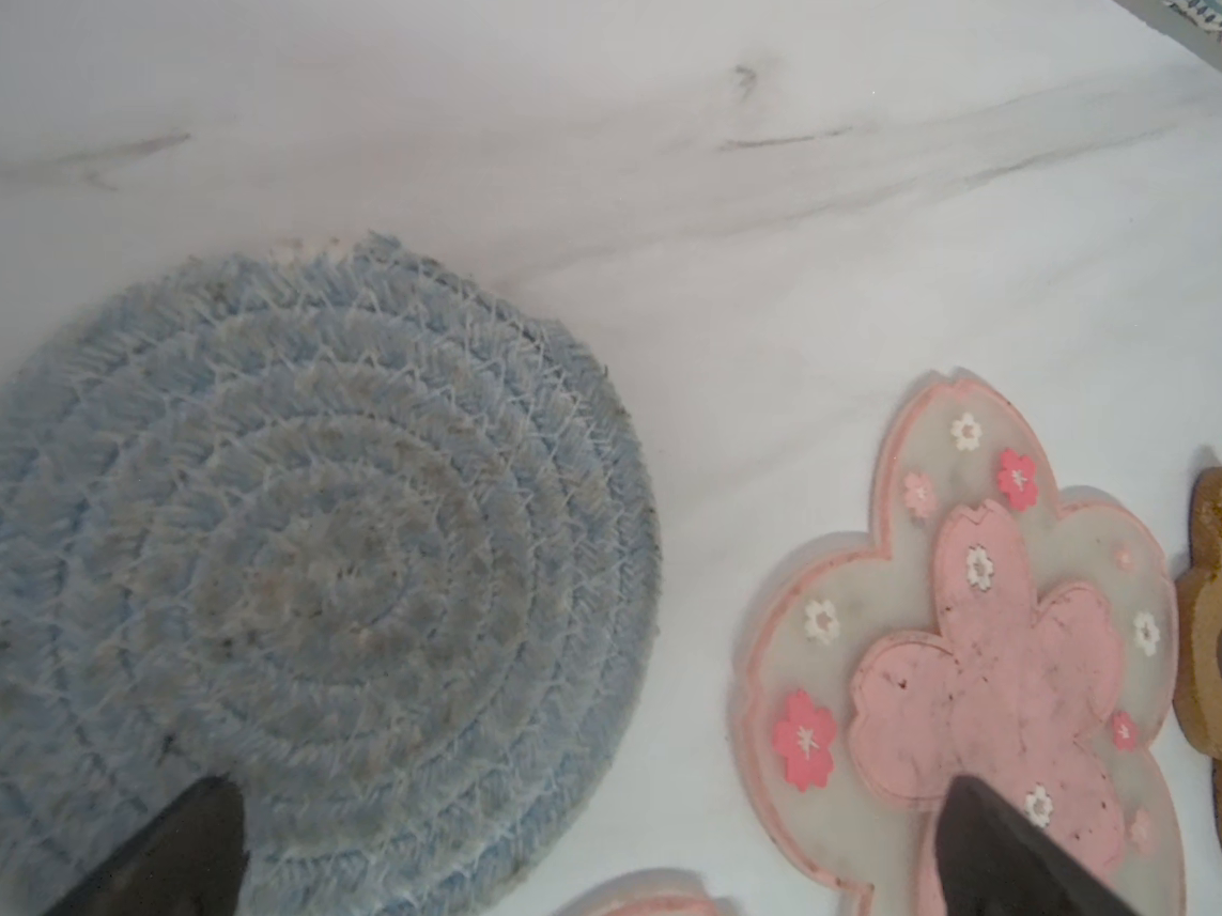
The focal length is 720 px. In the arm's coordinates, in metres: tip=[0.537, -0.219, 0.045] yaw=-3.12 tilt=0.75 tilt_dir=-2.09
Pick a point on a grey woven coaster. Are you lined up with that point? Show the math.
Grey woven coaster: pixel (288, 588)
Where the gripper would land if lowered vertically: (505, 764)
Offset right in the image ≈ -0.035 m
Offset up in the image ≈ 0.029 m
Image right, in the arm's axes = (cos(yaw), sin(yaw)) = (cos(-3.12), sin(-3.12)) = (-1.000, -0.022)
Image up, in the arm's axes = (-sin(yaw), cos(yaw)) = (0.022, -1.000)
Move = offset right * image right + offset up * image up = -0.035 * (-1.000, -0.022) + 0.029 * (0.022, -1.000) = (0.036, -0.028) m
New position = tip + move = (0.537, -0.219) + (0.036, -0.028) = (0.573, -0.247) m
Length of the move = sqrt(0.036^2 + (-0.028)^2) = 0.046 m
Lined up (within 0.02 m)? 0.046 >= 0.02, so no
